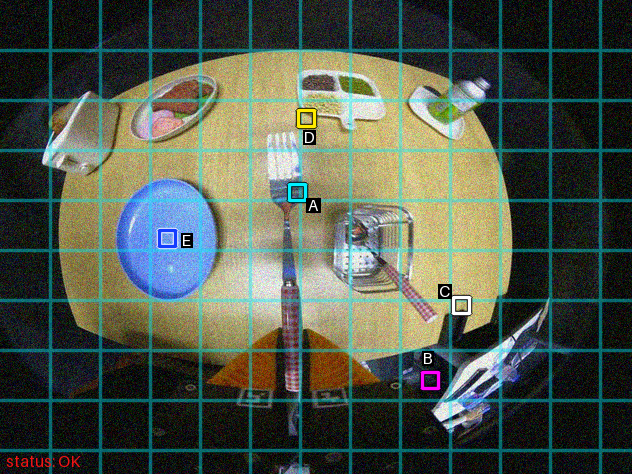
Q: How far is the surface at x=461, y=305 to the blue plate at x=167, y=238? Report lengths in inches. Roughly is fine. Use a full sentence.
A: A string stretched from the surface at x=461, y=305 to the blue plate at x=167, y=238 would measure 21 in.
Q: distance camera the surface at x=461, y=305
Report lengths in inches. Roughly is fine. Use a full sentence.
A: The range from the camera to the surface at x=461, y=305 is 13 in.
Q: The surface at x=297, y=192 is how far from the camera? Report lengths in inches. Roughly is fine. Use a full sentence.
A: The distance between the lens and the surface at x=297, y=192 is 6 in.
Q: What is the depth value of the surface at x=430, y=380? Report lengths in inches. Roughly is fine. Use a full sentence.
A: The surface at x=430, y=380 has a depth from the camera of 24 in.
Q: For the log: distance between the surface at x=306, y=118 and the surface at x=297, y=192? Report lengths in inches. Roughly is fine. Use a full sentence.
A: Going straight from the surface at x=306, y=118 to the surface at x=297, y=192 covers 10 in.
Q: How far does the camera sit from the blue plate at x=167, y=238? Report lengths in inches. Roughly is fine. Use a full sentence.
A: Measured from the camera, the blue plate at x=167, y=238 is 11 in away.
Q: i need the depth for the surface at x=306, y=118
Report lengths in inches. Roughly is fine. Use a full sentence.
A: The surface at x=306, y=118 sits 12 in from the camera.
